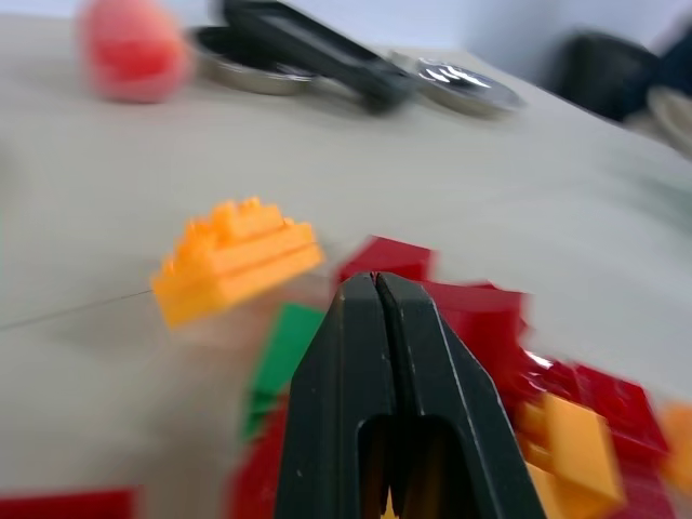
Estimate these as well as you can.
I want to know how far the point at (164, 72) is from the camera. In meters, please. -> 0.305
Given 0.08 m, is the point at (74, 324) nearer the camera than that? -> no
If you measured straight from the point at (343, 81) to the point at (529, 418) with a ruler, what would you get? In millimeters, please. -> 353
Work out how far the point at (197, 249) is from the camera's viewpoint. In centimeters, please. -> 15.2
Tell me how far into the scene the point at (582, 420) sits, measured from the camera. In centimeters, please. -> 13.9
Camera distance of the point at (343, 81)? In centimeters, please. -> 40.7
